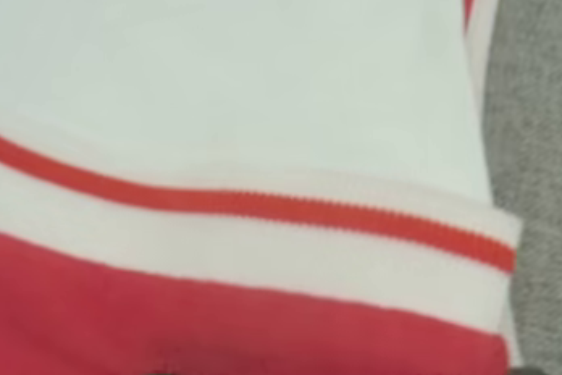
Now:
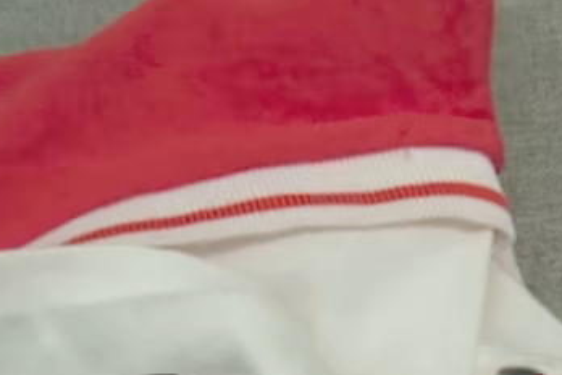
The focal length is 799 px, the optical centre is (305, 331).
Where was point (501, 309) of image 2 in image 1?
out of view
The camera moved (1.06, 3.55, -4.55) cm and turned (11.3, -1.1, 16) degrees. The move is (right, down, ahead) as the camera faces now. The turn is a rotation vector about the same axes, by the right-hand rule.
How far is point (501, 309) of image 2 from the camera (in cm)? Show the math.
In image 1: out of view, so can't triangulate
Depth by eye ≈ 13.3 cm
